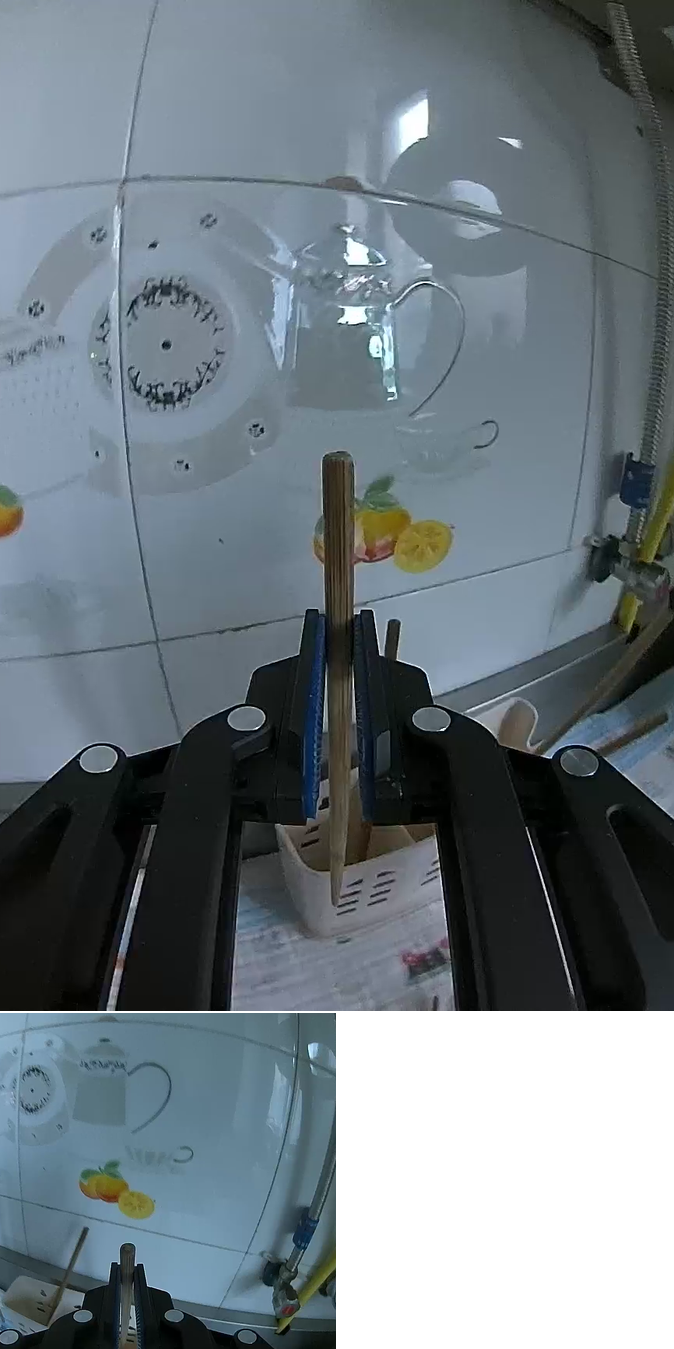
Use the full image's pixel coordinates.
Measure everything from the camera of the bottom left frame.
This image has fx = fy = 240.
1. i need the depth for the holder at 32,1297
I'd say 26.1 cm.
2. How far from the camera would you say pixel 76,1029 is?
It's roughly 22.5 cm from the lens.
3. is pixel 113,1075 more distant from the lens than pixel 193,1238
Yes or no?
no
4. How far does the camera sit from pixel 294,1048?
Approximately 21.1 cm.
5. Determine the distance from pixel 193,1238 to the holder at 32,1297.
They're about 23.7 cm apart.
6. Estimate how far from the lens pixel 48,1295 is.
About 26.7 cm from the camera.
